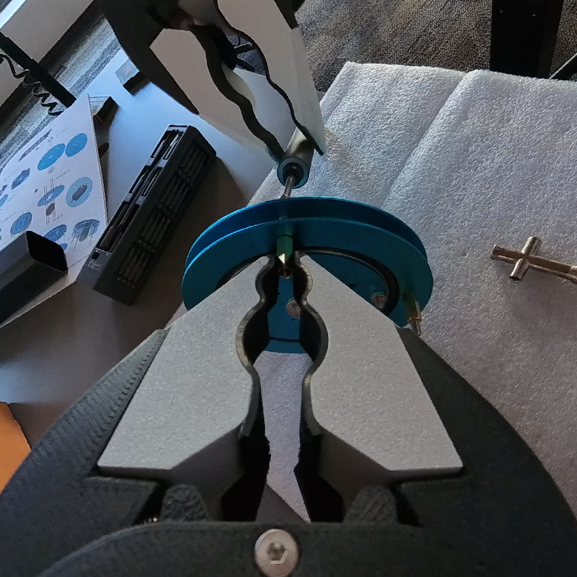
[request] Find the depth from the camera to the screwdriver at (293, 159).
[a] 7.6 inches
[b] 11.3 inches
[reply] a
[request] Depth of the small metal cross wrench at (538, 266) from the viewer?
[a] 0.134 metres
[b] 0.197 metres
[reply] b
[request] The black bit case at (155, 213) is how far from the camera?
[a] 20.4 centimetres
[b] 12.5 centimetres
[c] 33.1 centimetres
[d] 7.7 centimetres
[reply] c
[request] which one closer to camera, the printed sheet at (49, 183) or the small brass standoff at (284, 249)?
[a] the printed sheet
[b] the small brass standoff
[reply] b
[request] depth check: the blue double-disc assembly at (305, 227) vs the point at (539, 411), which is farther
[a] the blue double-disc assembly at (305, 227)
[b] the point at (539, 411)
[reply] b
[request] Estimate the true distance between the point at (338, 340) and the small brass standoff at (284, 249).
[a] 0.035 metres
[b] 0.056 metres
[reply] b
